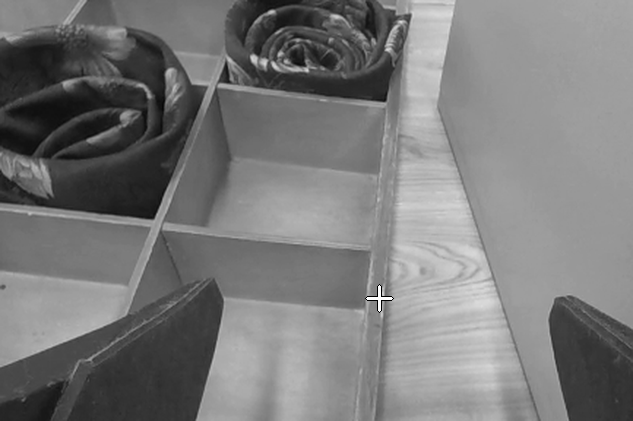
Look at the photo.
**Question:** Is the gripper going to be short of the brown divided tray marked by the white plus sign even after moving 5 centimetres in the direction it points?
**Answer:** No

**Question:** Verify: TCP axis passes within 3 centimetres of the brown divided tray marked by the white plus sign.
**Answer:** No

